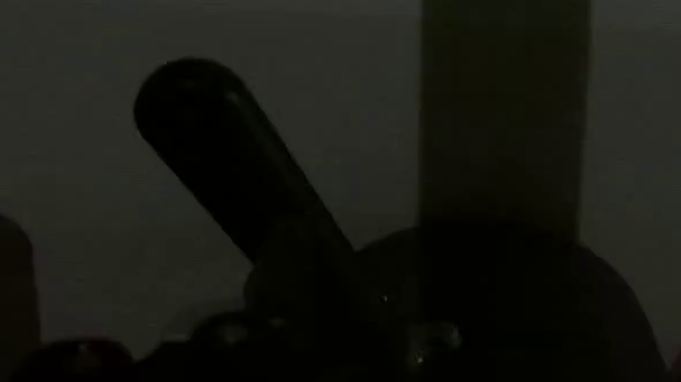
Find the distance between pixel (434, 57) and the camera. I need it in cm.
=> 35 centimeters
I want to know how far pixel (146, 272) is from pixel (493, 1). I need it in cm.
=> 22 centimeters
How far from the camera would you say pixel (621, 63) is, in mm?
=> 348 millimeters
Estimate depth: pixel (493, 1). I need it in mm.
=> 335 millimeters
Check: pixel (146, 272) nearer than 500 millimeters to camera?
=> Yes
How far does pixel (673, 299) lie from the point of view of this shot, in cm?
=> 43 centimeters
